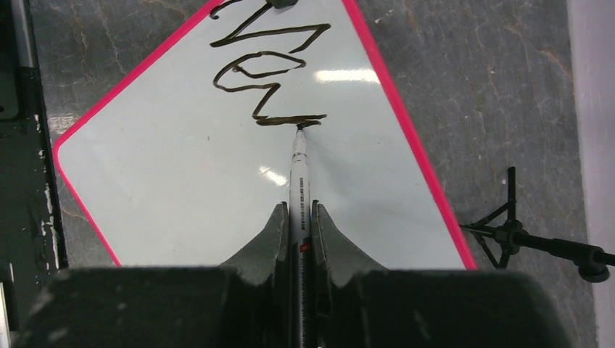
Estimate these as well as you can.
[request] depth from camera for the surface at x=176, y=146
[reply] 0.227 meters.
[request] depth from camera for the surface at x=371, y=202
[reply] 0.182 meters.
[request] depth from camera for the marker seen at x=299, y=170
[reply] 0.161 meters.
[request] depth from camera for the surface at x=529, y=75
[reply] 0.459 meters.
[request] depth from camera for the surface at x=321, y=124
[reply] 0.179 meters.
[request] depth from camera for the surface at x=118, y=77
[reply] 0.326 meters.
